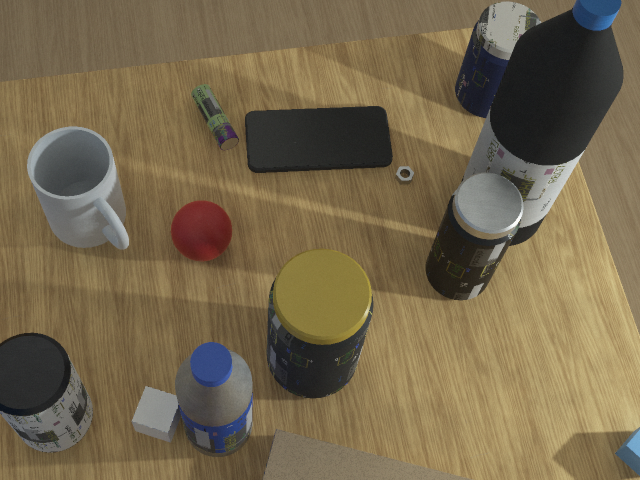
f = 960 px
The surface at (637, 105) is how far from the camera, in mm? 2001
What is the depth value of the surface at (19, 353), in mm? 734
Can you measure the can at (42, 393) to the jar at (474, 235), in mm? 362
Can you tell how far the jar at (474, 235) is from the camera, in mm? 791
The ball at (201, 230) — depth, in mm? 865
